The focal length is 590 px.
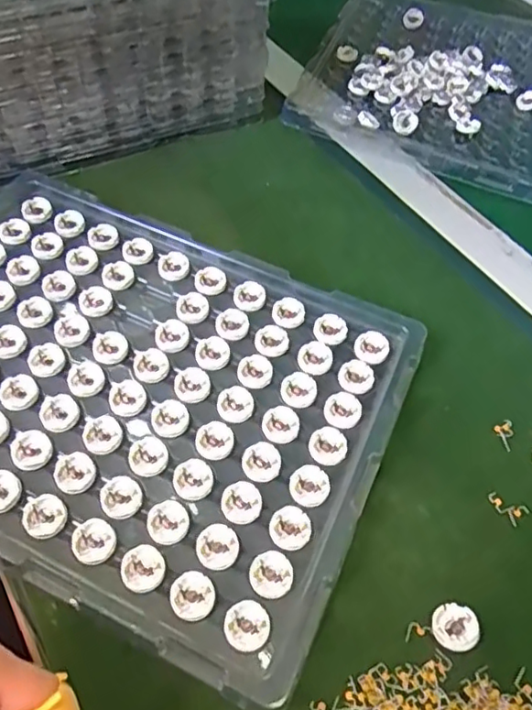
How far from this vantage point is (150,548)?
1.066 ft

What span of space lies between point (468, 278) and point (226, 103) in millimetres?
269

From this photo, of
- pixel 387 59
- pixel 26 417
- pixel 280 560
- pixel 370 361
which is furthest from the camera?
pixel 387 59

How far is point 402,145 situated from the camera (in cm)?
55.6

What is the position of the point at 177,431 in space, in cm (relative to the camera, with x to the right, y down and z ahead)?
(-5.5, 4.8, 36.7)

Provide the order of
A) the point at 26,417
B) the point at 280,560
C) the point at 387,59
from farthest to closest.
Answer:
1. the point at 387,59
2. the point at 26,417
3. the point at 280,560

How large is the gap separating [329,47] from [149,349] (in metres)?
0.436

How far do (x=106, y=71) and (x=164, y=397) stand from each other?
0.266 m

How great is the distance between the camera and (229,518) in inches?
13.37

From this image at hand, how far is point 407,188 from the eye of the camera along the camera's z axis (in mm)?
520

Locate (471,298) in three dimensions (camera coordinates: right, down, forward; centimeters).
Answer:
(15.7, -4.4, 45.3)

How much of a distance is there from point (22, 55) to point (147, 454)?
0.294 metres

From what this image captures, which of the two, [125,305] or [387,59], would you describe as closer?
[125,305]

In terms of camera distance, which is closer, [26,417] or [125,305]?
[26,417]

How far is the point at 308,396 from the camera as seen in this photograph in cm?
38.7

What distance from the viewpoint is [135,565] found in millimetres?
321

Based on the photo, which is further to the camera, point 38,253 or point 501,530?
point 38,253

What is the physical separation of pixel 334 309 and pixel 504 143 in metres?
0.308

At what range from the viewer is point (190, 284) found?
43.2 centimetres

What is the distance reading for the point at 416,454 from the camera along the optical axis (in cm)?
37.8

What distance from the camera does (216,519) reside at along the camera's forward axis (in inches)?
13.30

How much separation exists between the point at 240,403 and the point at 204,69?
304 millimetres

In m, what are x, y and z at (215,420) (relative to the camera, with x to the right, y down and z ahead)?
(-0.032, 0.041, 0.373)
